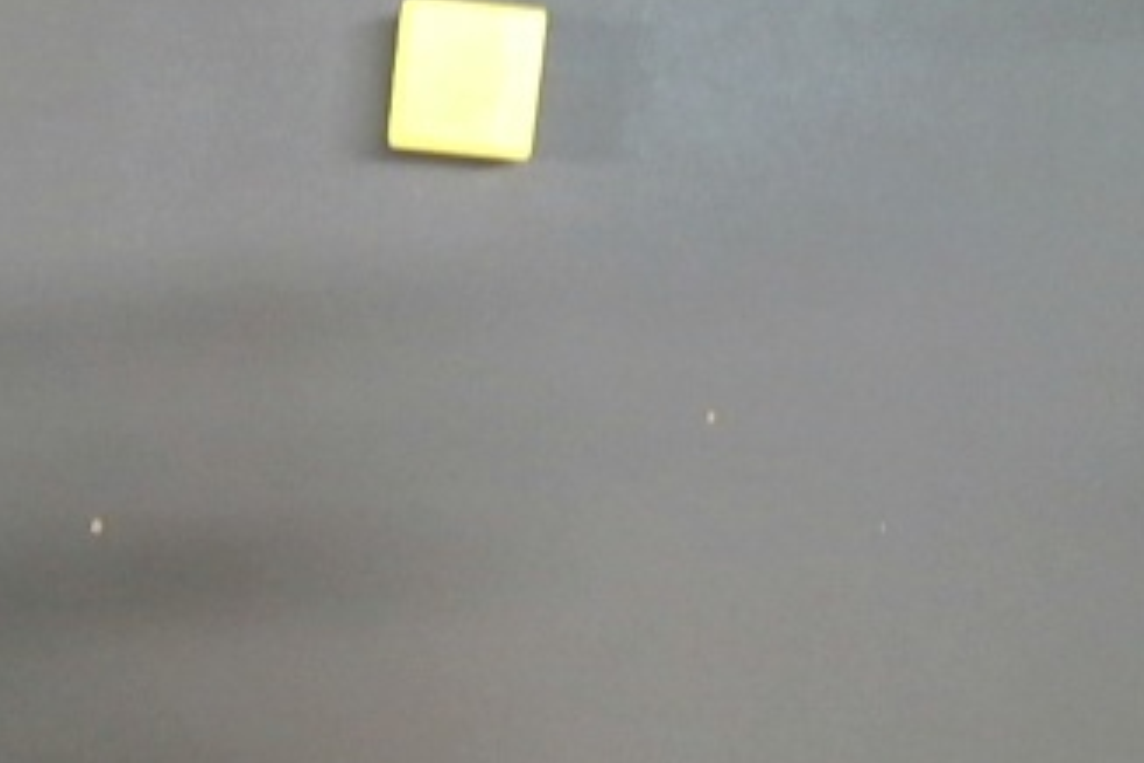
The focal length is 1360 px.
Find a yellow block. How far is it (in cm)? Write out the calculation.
Location: (467, 57)
Edge pixels: (459, 156), (475, 0)
Size in pixels = sqrt((475 - 459)^2 + (156 - 0)^2) = 157 px
Real size: about 5.2 cm
Distance = focal length * real size / size in pixels = 1360 * 5.2 / 157 = 45.0 cm
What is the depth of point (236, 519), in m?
0.537
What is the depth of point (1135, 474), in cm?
51.9
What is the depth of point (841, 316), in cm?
51.0
